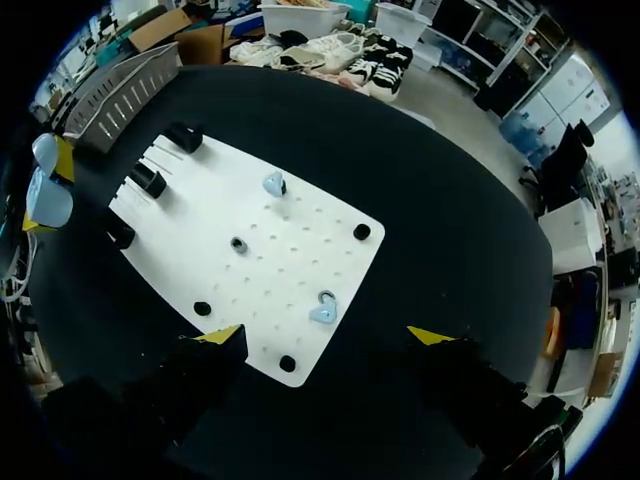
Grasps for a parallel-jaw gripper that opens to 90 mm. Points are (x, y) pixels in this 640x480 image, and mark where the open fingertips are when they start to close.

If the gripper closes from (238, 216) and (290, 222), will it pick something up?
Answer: No

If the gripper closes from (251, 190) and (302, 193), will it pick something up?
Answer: Yes

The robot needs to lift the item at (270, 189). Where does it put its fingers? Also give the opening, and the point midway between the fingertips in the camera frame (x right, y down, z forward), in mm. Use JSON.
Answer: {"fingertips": [[253, 202], [298, 191]], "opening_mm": 39, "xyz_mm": [-40, -45, 169]}

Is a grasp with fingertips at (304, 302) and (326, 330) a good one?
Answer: Yes

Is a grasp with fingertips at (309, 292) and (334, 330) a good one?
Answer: Yes

